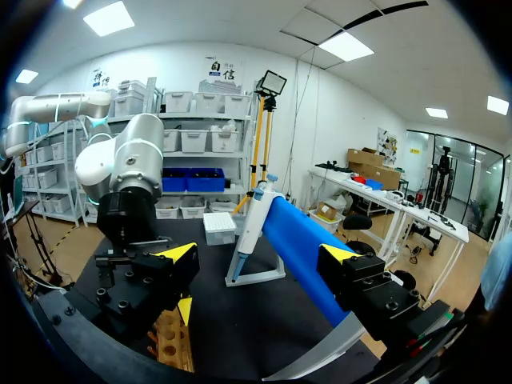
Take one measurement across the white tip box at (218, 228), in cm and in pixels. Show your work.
Real size ≈ 11.1 cm
Edge pixels: (204, 229), (237, 227)
Apparent size = √((237 - 204)² + (229 - 227)²) = 33 px
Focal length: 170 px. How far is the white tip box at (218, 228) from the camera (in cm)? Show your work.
Depth = focal length × real size / apparent size = 170 × 11.1 / 33 = 57.2 cm
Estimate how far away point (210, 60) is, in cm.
182.2
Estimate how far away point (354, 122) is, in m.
2.900
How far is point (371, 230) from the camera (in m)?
2.261
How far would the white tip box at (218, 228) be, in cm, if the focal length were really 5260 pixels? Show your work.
Depth = focal length × real size / apparent size = 5260 × 11.1 / 33 = 1769.3 cm
